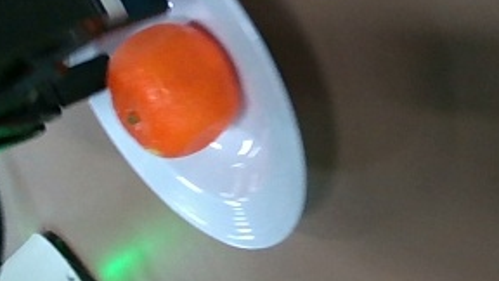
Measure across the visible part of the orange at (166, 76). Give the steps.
Actual size ~ 7.2 cm
Endpoints: (137, 32), (210, 142)
Size in the image = sqrt((210 - 137)**2 + (142 - 32)**2) = 132 px
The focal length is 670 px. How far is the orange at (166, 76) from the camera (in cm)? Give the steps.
Depth = focal length * actual size / size in the image = 670 * 7.2 / 132 = 36.5 cm
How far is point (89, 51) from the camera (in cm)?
40.2
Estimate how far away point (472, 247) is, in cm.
32.0
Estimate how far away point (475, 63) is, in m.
0.267
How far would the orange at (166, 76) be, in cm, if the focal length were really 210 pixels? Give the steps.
Depth = focal length * actual size / size in the image = 210 * 7.2 / 132 = 11.5 cm
